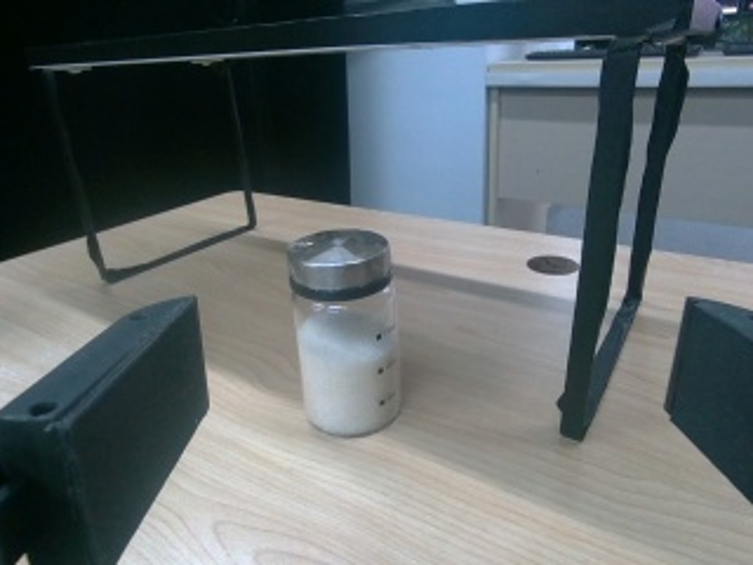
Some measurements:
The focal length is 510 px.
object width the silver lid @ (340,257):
60 millimeters
